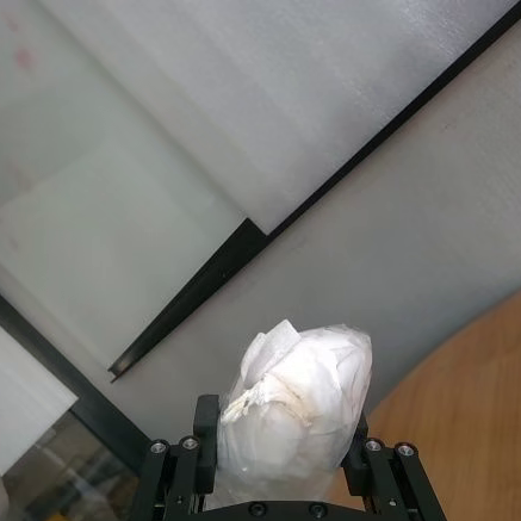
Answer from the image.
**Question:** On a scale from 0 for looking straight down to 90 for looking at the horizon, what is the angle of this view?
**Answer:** 87°

